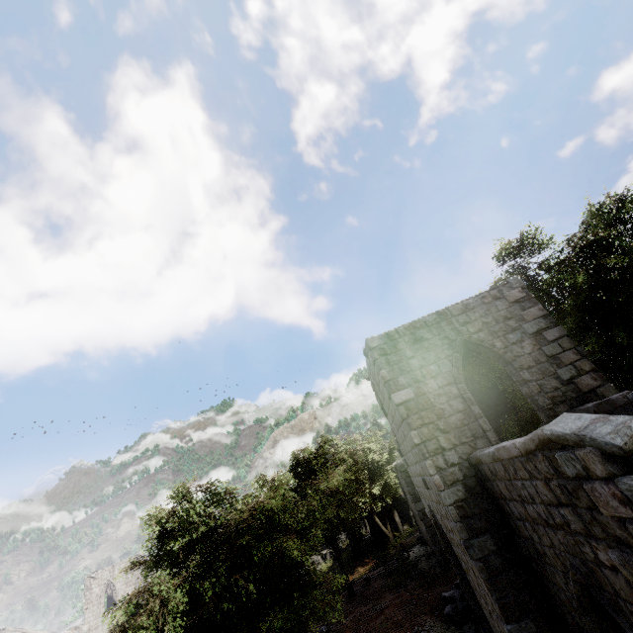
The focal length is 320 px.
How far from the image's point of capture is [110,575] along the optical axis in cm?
3762

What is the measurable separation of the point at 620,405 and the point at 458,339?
13.9 feet

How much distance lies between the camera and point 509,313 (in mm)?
10867

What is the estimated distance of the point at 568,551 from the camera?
221 inches

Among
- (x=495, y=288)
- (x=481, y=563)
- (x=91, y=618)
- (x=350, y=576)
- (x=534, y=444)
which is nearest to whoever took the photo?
(x=534, y=444)

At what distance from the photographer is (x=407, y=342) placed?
10969mm

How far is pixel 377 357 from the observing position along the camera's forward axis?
1091 centimetres

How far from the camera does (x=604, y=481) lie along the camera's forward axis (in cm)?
402

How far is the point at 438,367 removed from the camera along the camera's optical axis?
34.1 feet

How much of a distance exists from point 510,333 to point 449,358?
7.27ft

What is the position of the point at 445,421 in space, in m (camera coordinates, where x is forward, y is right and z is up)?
(9.61, 3.92, -3.20)

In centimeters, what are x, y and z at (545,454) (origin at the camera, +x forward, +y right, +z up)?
(510, 369, -222)

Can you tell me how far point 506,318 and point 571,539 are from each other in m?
6.92

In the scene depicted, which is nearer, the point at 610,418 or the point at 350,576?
the point at 610,418

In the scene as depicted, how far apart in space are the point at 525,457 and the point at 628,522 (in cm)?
189

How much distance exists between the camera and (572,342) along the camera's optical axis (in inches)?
394

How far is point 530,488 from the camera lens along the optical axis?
605 cm

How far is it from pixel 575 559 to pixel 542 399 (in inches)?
191

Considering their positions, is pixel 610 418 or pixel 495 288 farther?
pixel 495 288

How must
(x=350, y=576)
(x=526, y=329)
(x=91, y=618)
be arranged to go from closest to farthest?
(x=526, y=329) → (x=350, y=576) → (x=91, y=618)

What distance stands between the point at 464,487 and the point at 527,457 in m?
3.79

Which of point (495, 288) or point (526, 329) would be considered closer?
point (526, 329)

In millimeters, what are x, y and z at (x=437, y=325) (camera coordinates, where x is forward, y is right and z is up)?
(11078, 4241, -329)
